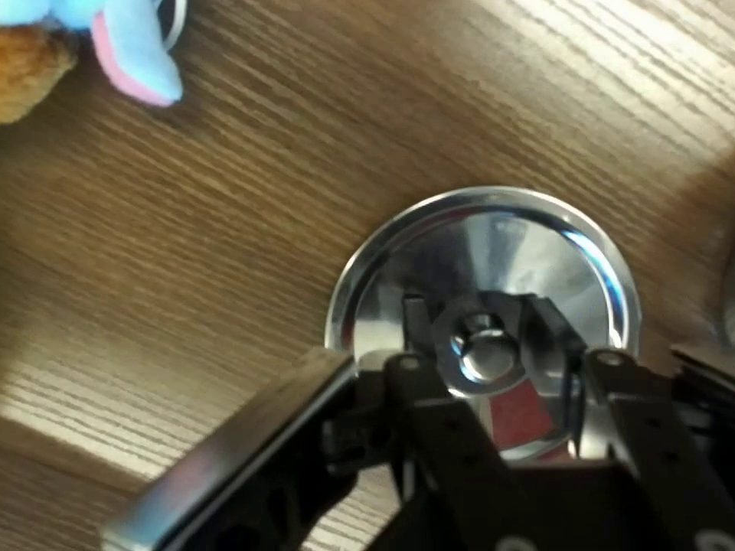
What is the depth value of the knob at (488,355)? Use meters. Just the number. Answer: 0.166
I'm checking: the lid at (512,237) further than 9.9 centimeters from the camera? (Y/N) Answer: Y
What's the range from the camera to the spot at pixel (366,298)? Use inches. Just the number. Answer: 6.9
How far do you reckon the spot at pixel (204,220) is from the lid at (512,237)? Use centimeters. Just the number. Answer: 9.3
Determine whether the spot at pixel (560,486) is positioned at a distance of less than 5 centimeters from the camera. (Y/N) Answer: N
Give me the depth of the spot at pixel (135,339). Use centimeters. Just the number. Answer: 18.2
